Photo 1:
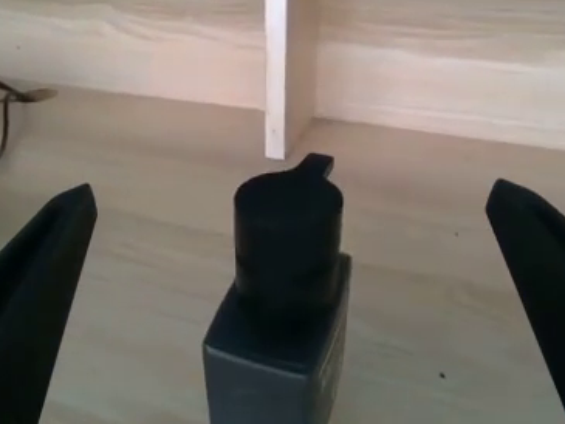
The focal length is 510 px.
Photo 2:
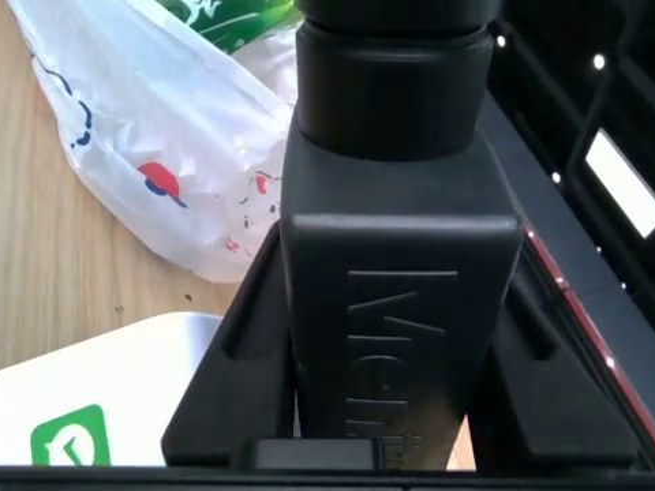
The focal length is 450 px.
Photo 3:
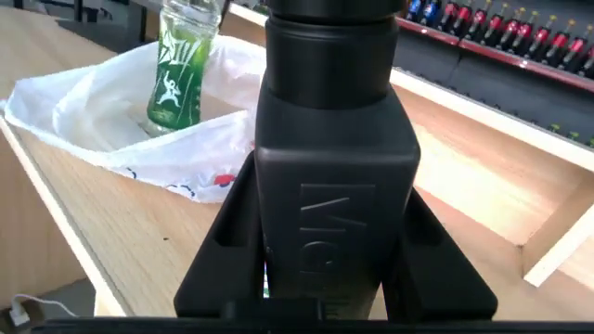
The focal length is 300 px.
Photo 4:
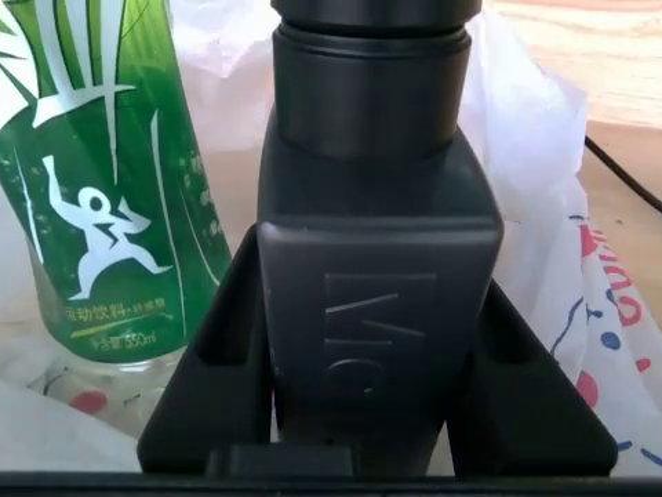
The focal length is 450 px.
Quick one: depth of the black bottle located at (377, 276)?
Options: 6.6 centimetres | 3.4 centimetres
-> 6.6 centimetres
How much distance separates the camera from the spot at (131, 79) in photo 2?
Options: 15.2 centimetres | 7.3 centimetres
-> 15.2 centimetres
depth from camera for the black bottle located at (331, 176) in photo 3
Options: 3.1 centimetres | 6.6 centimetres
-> 6.6 centimetres
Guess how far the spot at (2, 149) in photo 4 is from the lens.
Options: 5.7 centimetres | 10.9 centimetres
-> 10.9 centimetres
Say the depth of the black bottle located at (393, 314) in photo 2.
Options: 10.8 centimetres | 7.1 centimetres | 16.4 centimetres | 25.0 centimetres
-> 7.1 centimetres
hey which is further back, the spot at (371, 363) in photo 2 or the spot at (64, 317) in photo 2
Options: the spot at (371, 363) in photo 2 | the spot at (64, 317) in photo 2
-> the spot at (64, 317) in photo 2
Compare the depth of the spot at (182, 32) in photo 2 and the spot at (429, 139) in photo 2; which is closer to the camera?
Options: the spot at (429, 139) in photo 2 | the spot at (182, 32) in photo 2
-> the spot at (429, 139) in photo 2
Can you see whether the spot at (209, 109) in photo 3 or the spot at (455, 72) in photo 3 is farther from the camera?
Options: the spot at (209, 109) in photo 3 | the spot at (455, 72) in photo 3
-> the spot at (455, 72) in photo 3
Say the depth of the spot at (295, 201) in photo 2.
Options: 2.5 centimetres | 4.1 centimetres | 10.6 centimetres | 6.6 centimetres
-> 6.6 centimetres
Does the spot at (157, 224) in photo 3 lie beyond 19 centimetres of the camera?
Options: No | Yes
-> Yes
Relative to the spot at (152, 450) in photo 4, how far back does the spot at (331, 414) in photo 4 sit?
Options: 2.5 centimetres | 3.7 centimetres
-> 2.5 centimetres
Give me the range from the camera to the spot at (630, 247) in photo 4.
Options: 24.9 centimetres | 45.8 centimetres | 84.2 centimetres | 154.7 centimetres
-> 24.9 centimetres
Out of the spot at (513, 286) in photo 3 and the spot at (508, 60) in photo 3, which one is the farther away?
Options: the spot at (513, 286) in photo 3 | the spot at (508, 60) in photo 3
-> the spot at (508, 60) in photo 3
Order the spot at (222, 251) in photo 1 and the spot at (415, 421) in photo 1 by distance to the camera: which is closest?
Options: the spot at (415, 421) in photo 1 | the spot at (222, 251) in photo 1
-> the spot at (415, 421) in photo 1
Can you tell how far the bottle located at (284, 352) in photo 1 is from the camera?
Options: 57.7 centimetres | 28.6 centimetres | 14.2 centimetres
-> 14.2 centimetres
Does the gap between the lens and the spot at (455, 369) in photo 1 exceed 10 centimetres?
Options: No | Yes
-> Yes
